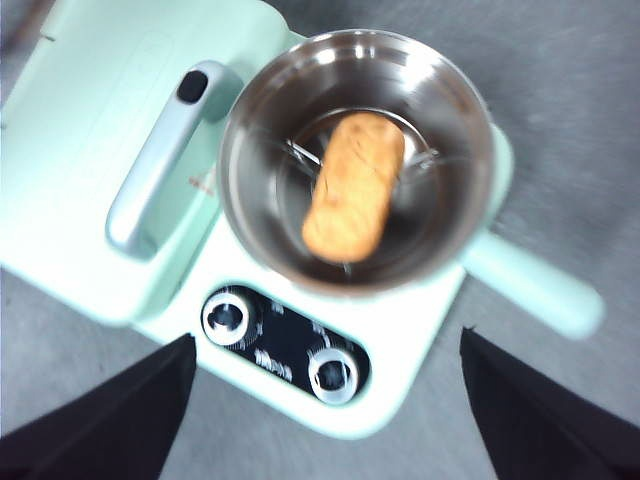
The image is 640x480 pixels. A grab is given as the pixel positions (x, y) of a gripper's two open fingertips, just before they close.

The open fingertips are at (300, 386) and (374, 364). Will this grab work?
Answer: Yes

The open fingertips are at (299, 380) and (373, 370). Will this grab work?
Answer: Yes

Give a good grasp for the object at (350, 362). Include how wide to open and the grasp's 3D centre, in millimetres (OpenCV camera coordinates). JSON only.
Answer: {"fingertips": [[298, 355], [373, 384]], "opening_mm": 57, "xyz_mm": [5, 93, 319]}

